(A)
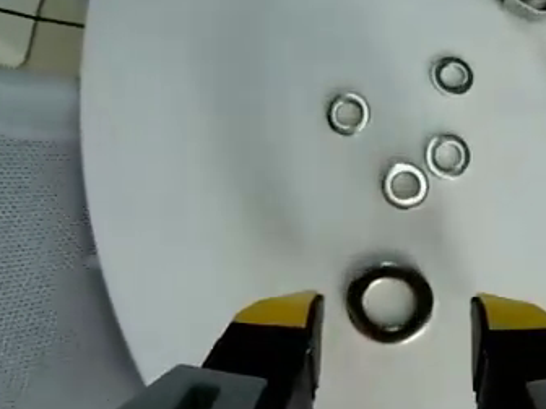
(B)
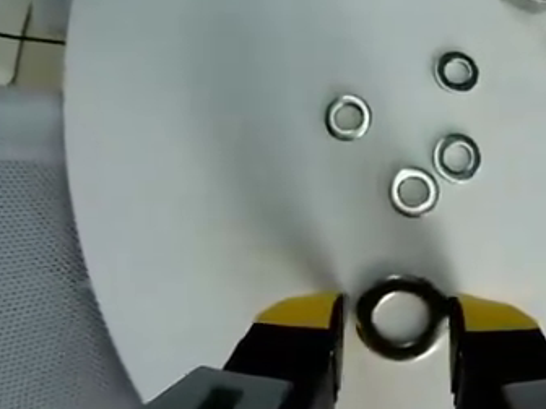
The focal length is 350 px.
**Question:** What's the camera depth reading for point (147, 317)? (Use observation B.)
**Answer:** 16.1 centimetres

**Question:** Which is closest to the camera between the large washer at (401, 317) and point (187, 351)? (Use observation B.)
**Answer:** the large washer at (401, 317)

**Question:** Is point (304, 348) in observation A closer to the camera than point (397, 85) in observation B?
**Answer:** yes

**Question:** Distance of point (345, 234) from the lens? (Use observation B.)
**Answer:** 13.1 centimetres

